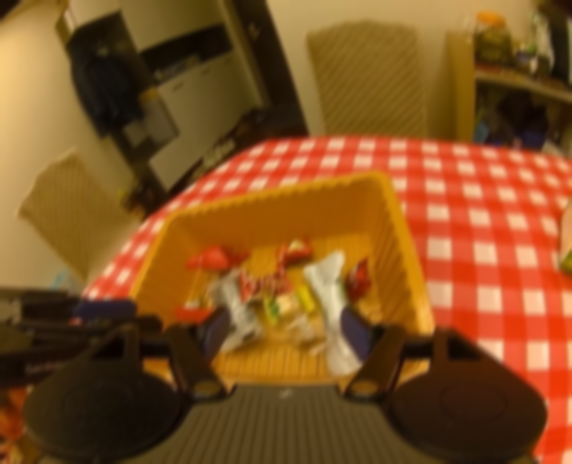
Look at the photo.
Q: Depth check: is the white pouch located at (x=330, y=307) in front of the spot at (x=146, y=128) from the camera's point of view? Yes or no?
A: yes
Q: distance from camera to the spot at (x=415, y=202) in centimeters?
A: 30.2
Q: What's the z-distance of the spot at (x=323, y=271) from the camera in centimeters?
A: 25.0
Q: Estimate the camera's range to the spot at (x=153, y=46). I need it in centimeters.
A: 152.1
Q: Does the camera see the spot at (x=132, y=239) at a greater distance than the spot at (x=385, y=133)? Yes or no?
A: no
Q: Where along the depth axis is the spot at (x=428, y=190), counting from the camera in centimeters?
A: 31.0
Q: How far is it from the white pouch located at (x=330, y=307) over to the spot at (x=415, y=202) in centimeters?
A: 18.0
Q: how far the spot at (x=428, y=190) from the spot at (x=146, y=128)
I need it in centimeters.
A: 241.2
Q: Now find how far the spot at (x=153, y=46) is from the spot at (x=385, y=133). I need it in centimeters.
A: 199.3
